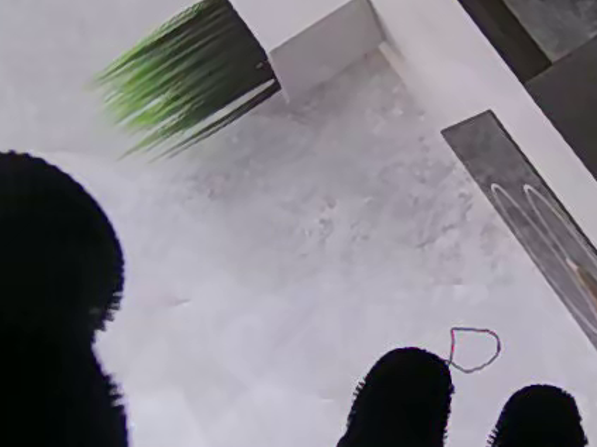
camera range to the spot at pixel (309, 50): 51.3 centimetres
range the spot at pixel (144, 346) to the spot at pixel (483, 341): 21.0 centimetres
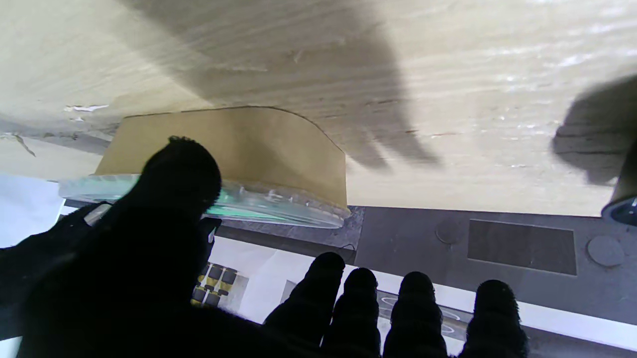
camera range to the spot at pixel (400, 96): 11.0 centimetres
range the spot at pixel (400, 96) to the brown paper box at (239, 144): 7.6 centimetres
